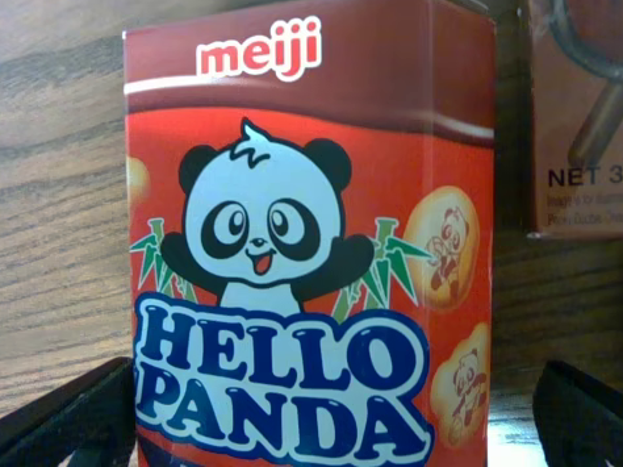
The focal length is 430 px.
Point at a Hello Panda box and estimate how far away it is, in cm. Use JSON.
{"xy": [310, 119], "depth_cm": 7.3}
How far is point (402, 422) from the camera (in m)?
0.070
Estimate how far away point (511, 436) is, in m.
0.105
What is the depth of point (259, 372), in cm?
7.6
